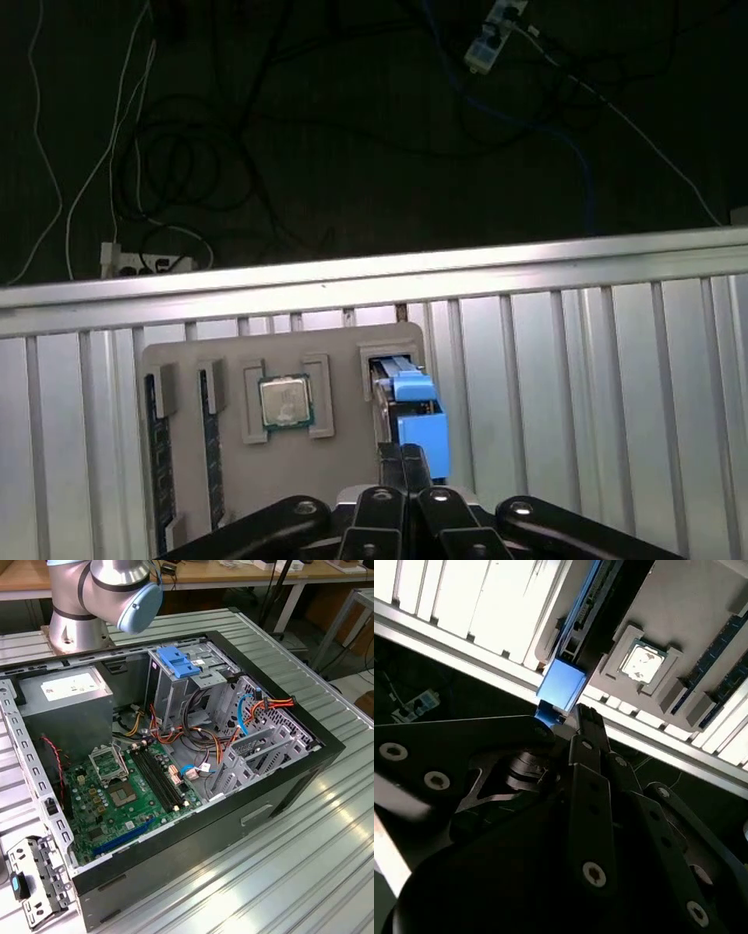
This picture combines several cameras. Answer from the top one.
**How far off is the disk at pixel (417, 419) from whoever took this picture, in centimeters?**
19.0 centimeters

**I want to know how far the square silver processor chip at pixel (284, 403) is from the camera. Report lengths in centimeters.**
32.5 centimeters

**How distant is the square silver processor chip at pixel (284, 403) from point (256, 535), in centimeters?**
23.4 centimeters

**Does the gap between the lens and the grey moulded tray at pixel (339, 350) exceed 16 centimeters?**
yes

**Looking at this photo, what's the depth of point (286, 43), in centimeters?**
119.3 centimeters

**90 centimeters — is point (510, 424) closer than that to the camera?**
yes

